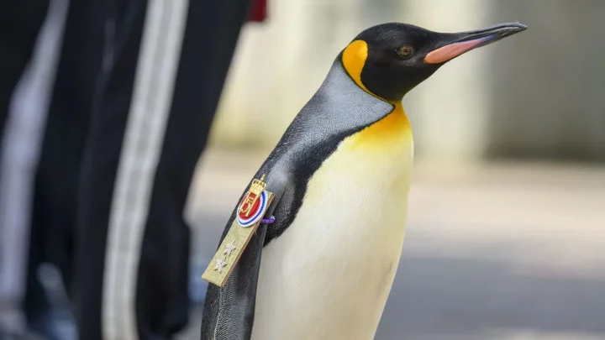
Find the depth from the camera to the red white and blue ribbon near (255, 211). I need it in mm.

Approx. 1440 mm.

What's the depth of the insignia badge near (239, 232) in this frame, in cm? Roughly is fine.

Approx. 144 cm.

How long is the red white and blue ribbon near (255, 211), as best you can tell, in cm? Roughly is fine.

Approx. 4 cm.

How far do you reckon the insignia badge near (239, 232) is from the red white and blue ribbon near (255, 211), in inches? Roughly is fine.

Approx. 1 in.

